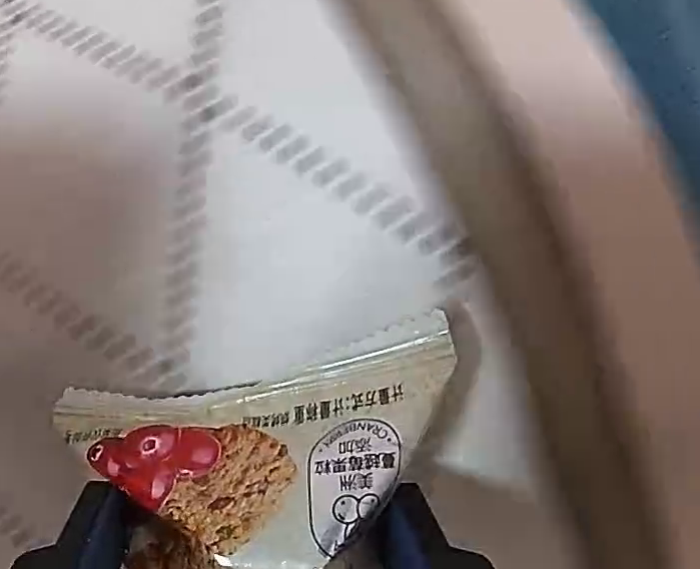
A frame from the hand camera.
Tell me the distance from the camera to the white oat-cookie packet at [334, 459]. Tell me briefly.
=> 9.4 centimetres, roughly.
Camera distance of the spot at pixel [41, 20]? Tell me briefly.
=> 12.1 centimetres or so.
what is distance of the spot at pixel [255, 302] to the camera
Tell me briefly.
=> Around 11.1 centimetres.
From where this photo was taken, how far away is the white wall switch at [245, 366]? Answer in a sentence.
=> I don't see any white wall switch in this image.
